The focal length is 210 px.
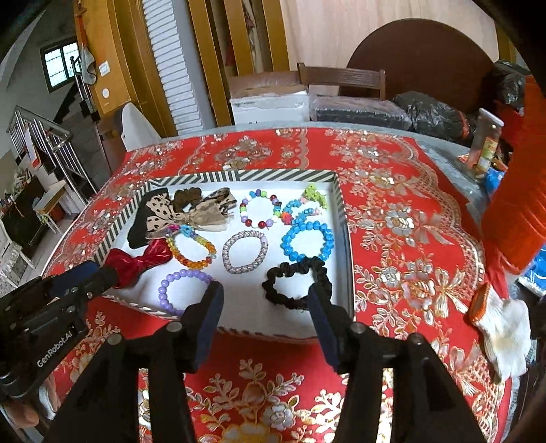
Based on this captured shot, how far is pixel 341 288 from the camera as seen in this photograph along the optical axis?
0.640 ft

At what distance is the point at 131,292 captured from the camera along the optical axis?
0.225 m

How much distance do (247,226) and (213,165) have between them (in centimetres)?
20.8

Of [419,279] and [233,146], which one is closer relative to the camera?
[419,279]

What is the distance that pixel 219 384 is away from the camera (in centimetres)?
15.1

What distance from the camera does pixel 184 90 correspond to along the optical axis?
2.903ft

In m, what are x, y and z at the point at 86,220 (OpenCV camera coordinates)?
(-0.430, -0.031, 0.372)

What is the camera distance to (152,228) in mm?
261

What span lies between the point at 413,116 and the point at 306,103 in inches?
15.65

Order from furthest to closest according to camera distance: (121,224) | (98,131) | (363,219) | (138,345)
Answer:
1. (98,131)
2. (121,224)
3. (363,219)
4. (138,345)

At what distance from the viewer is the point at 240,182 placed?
0.321 meters

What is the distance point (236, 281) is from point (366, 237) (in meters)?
0.167

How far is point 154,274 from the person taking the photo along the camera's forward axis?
0.242 meters

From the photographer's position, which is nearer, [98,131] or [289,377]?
[289,377]

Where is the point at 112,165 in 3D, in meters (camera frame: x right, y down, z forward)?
(-1.015, -0.452, 1.077)

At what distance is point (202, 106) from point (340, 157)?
1.007 metres

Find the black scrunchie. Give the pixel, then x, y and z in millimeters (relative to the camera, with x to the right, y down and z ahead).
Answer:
(297,283), at (35, 52, 212)

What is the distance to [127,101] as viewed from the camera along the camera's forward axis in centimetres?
83.1
